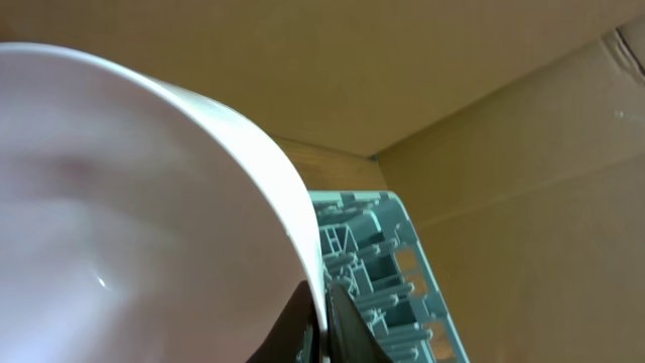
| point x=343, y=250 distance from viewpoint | 40.6 cm. |
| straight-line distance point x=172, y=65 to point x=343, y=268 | 27.8 cm. |
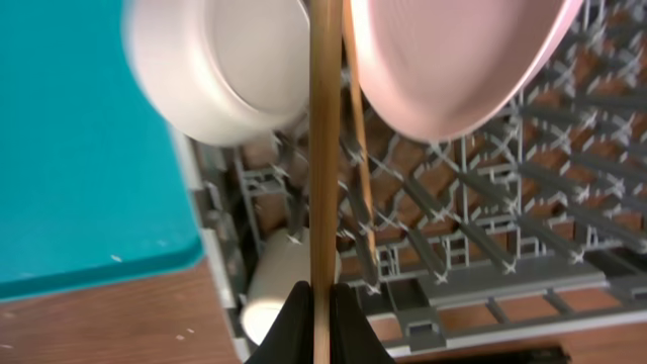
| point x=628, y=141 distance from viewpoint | 29.8 cm. |
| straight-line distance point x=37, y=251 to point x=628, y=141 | 58.4 cm. |
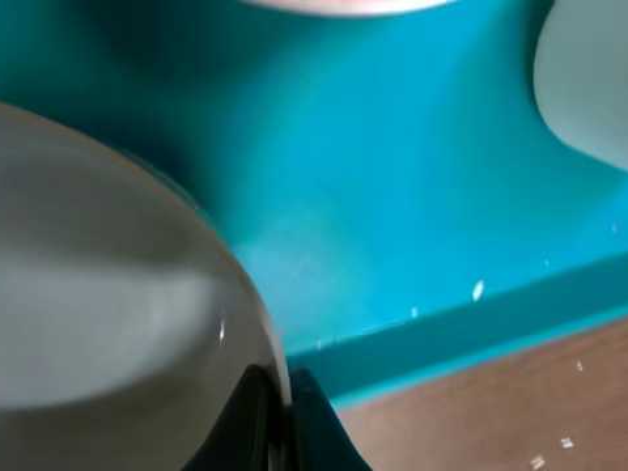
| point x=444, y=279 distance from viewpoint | 14.8 cm. |
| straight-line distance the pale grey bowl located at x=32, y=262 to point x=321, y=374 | 9.4 cm. |
